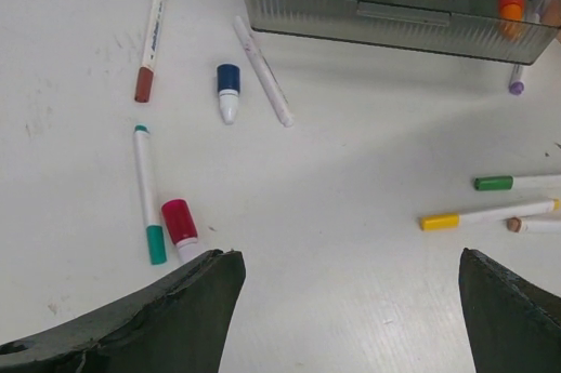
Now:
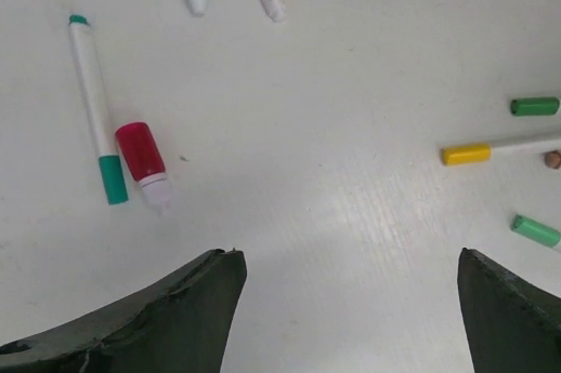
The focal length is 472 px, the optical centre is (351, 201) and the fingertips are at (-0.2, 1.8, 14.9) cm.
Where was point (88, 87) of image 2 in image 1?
[144, 174]
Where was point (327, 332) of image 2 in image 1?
out of view
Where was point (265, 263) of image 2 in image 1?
[274, 315]
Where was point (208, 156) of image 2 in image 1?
[231, 226]
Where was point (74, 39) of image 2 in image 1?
[137, 141]
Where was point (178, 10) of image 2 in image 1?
[214, 120]
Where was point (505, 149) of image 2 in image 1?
[471, 216]
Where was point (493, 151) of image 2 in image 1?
[461, 218]
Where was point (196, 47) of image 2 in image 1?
[226, 146]
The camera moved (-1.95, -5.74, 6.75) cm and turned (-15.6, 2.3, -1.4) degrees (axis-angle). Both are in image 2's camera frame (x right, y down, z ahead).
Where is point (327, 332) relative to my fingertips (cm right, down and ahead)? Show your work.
In image 1: out of view, so can't triangulate
Depth ≈ 31.4 cm
Right of the camera = (x − centre x) × depth / focal length = (327 − 351) × 31.4 / 472 = -1.6 cm
Down from the camera = (y − centre y) × depth / focal length = (332 − 201) × 31.4 / 472 = 8.7 cm
From the fingertips = (right, down, depth) − fingertips = (-1.6, 8.7, 31.4) − (-0.2, 1.8, 14.9) = (-1.4, 6.9, 16.5) cm
Is that point where the fingertips would close? no
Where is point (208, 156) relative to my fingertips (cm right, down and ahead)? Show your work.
In image 1: (231, 226)
Lens distortion: small
Without the rotation = (231, 226) rotated by (15.6, -2.3, 1.4) degrees = (208, 92)
Disparity in y = 92 − 156 = -64 px
Pixels from centre = 92 − 201 = -109 px
Depth = (focal length × move down − pixels from centre × move ahead) / disparity = (472 × (-5.74) − (-109) × 6.75) / (-64) = (-2709.28 − (-735.75)) / (-64) = -1973.53 / (-64) = 30.8 cm
Right of the camera = (x − centre x) × depth / focal length = (208 − 351) × 30.8 / 472 = -9.3 cm
Down from the camera = (y − centre y) × depth / focal length = (156 − 201) × 30.8 / 472 = -2.9 cm
From the fingertips = (right, down, depth) − fingertips = (-9.3, -2.9, 30.8) − (-0.2, 1.8, 14.9) = (-9.1, -4.7, 15.9) cm
Is that point where the fingertips would close? no
